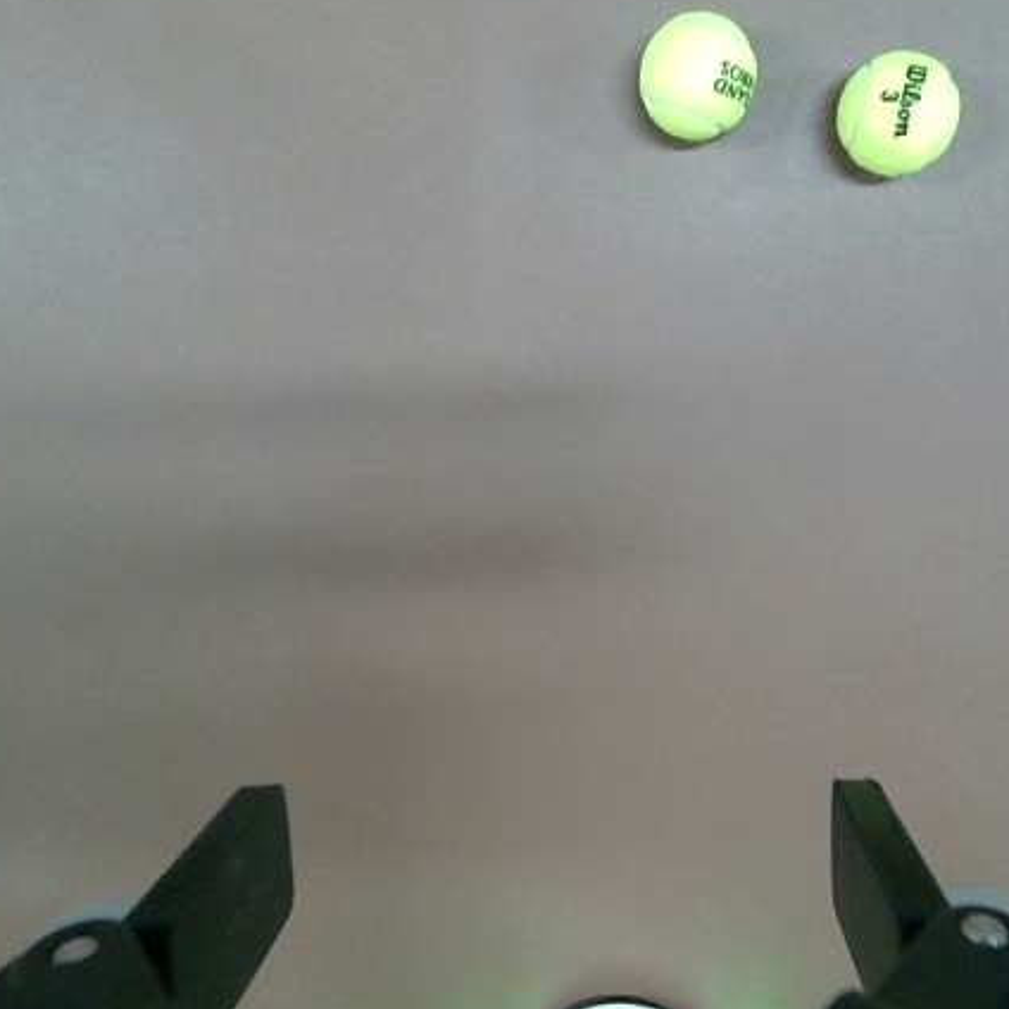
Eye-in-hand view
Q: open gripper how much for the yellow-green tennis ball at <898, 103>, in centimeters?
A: 6.7
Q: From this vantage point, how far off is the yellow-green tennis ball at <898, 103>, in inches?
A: 20.2
